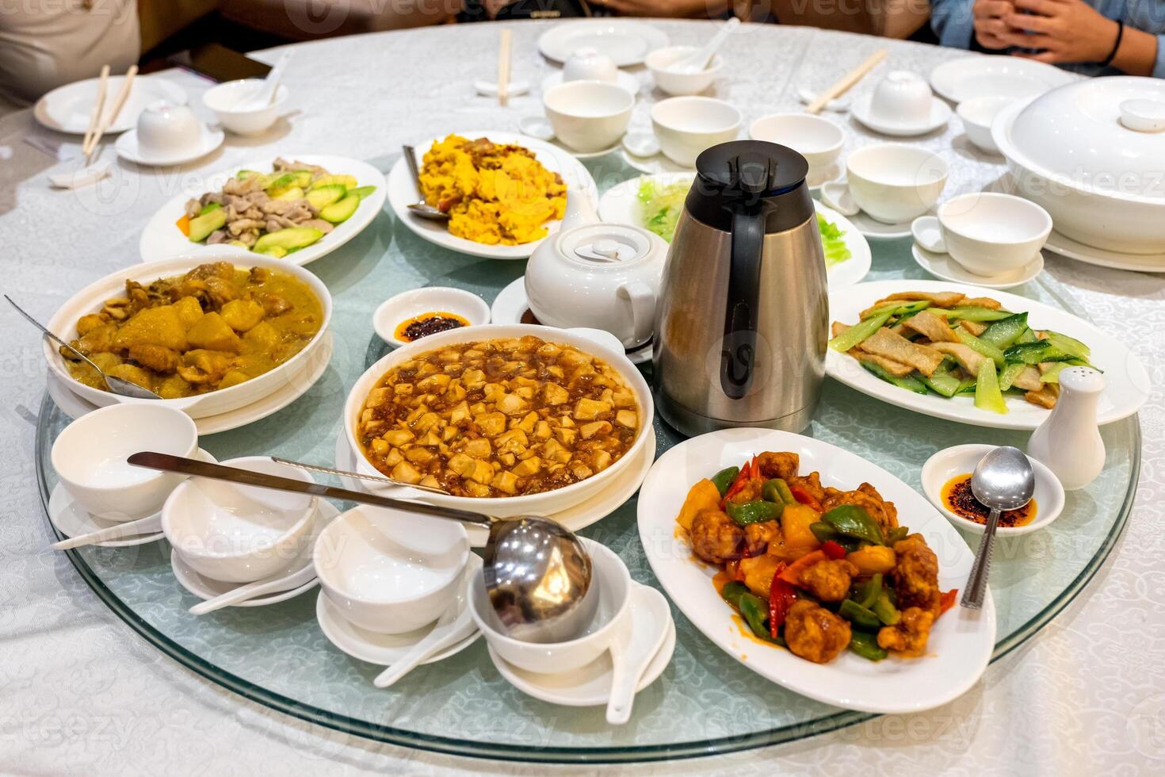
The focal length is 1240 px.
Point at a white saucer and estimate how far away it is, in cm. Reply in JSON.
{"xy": [562, 516], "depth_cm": 85.4}
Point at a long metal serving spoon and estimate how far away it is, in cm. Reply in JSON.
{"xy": [512, 553], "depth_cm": 76.2}
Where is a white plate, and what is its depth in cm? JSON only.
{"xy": [775, 663], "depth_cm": 74.6}
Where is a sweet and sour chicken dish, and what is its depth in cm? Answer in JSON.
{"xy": [813, 560], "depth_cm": 77.9}
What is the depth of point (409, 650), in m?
0.774
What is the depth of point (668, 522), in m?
0.845
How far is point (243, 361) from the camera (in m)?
0.985
